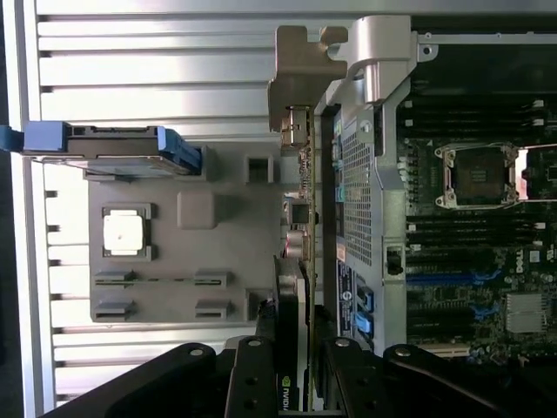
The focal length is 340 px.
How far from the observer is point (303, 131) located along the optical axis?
138 mm

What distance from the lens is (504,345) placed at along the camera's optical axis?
39.7cm

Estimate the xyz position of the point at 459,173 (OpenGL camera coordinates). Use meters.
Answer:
(0.207, 0.045, -0.387)

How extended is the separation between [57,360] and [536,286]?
57.0 cm

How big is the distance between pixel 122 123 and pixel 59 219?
134 mm

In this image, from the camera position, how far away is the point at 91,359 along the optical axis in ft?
1.31

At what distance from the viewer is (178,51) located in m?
0.39

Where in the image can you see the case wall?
[360,175]

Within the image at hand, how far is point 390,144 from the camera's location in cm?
25.0

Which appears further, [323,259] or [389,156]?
[323,259]

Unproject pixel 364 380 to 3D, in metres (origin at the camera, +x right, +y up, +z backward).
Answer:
(0.021, -0.041, -0.083)

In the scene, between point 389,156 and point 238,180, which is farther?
point 238,180

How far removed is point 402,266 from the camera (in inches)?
9.35

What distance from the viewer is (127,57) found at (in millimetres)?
393

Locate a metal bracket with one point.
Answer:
[304,70]

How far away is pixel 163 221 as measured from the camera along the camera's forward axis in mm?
391

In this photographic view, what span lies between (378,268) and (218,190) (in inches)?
8.39

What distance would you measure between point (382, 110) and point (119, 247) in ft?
0.99

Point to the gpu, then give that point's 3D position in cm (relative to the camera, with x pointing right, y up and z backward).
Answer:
(297, 260), at (0.9, -2.1, -15.0)

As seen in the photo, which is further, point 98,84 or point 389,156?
point 98,84
